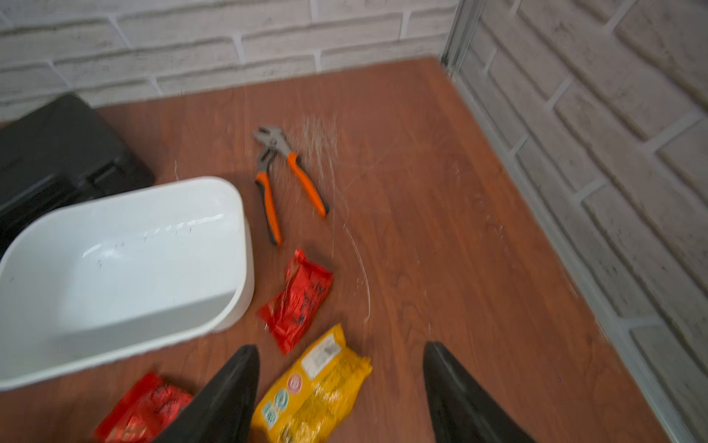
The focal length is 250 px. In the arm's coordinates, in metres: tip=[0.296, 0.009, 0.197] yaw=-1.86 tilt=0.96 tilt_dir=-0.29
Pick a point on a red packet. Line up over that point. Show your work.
Red packet: at (288, 311)
Going straight down, the gripper lands at: (345, 360)
Error right in the picture ≈ -0.061 m
Error up in the picture ≈ 0.043 m
Picture right, in the arm's axes = (cos(yaw), sin(yaw)) = (cos(-1.86), sin(-1.86)) = (-0.285, -0.958)
Picture up, in the arm's axes = (-sin(yaw), cos(yaw)) = (0.958, -0.285)
Move = error right × picture right + error up × picture up = -0.061 × (-0.285, -0.958) + 0.043 × (0.958, -0.285) = (0.059, 0.046) m
Target = tip + move = (0.296, 0.009) + (0.059, 0.046) = (0.355, 0.055) m
Distance to move = √(0.059² + 0.046²) = 0.075 m
Lined up already (within 0.02 m)? 0.075 ≥ 0.02, so no
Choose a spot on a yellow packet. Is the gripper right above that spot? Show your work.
Yellow packet: at (311, 397)
Going straight down, the gripper lands at: (345, 360)
Error right in the picture ≈ -0.031 m
Error up in the picture ≈ -0.028 m
Picture right, in the arm's axes = (cos(yaw), sin(yaw)) = (cos(-1.86), sin(-1.86)) = (-0.285, -0.958)
Picture up, in the arm's axes = (-sin(yaw), cos(yaw)) = (0.958, -0.285)
Move = error right × picture right + error up × picture up = -0.031 × (-0.285, -0.958) + (-0.028) × (0.958, -0.285) = (-0.018, 0.038) m
Target = tip + move = (0.296, 0.009) + (-0.018, 0.038) = (0.278, 0.047) m
Distance to move = √((-0.018)² + 0.038²) = 0.042 m
Lined up (within 0.02 m)? 0.042 ≥ 0.02, so no
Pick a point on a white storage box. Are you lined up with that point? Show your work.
White storage box: at (126, 274)
Going straight down, the gripper lands at: (345, 360)
Error right in the picture ≈ -0.271 m
Error up in the picture ≈ 0.085 m
Picture right, in the arm's axes = (cos(yaw), sin(yaw)) = (cos(-1.86), sin(-1.86)) = (-0.285, -0.958)
Picture up, in the arm's axes = (-sin(yaw), cos(yaw)) = (0.958, -0.285)
Move = error right × picture right + error up × picture up = -0.271 × (-0.285, -0.958) + 0.085 × (0.958, -0.285) = (0.159, 0.235) m
Target = tip + move = (0.296, 0.009) + (0.159, 0.235) = (0.455, 0.244) m
Distance to move = √(0.159² + 0.235²) = 0.284 m
Lined up (within 0.02 m)? 0.284 ≥ 0.02, so no
